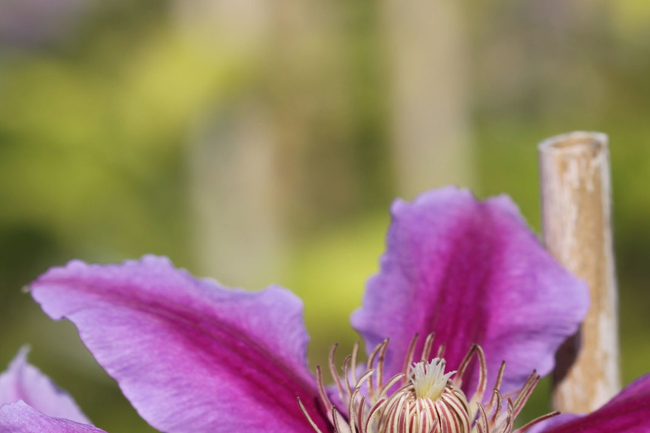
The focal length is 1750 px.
estimated depth of the bamboo stake at column 585, row 261: 368 mm.
distance from camera to the cluster of stamen at column 425, row 426: 318 mm.
distance camera to the spot at pixel column 582, row 214: 368 mm.
estimated depth of the spot at pixel column 397, row 421: 319 mm.
estimated depth of the spot at pixel column 568, row 221: 368 mm.
the spot at pixel column 172, row 331 z-depth: 334 mm.
